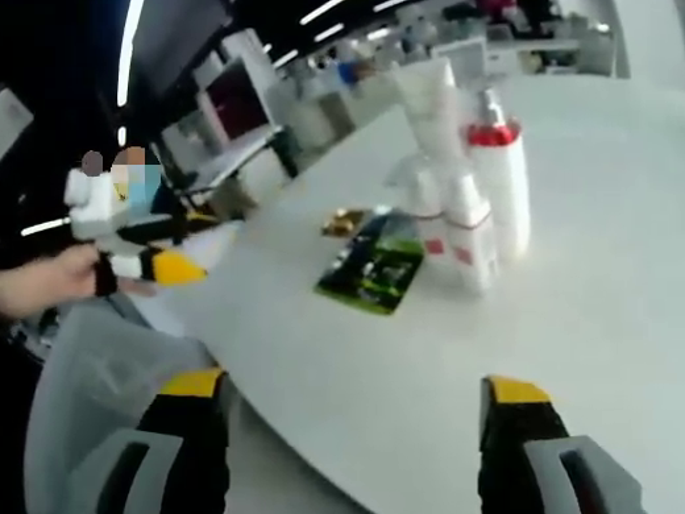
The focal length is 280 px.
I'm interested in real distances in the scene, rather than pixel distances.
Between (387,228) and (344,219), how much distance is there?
0.094 meters

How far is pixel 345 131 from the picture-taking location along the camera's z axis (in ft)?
10.455

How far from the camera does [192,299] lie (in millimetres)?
464

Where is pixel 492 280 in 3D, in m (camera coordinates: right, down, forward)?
(0.126, 0.020, 0.212)

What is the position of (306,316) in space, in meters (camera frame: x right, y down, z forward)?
(-0.040, 0.066, 0.300)

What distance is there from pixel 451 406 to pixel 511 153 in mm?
184

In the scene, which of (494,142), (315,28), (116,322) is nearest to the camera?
(494,142)

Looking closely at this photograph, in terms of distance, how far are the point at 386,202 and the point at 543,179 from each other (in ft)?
0.758

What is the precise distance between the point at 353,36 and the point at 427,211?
459.9 centimetres

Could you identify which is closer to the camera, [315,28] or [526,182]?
[526,182]

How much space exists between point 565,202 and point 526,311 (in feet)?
0.525

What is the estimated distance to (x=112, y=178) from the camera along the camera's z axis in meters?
0.208

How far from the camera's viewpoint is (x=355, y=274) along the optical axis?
1.029 feet

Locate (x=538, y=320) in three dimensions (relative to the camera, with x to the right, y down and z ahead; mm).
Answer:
(152, 51, 175)

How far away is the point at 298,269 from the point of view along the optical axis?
1.244 ft

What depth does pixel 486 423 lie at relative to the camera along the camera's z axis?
74mm

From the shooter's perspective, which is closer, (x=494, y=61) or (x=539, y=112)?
(x=539, y=112)

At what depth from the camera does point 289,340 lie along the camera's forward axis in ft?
0.933

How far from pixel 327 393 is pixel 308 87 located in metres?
3.530

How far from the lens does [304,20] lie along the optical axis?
3261 mm

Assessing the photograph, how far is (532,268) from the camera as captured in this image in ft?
0.690

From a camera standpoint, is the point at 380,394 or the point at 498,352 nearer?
the point at 498,352

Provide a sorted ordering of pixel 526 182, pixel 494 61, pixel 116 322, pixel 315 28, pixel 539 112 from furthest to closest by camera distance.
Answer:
pixel 315 28, pixel 494 61, pixel 539 112, pixel 116 322, pixel 526 182
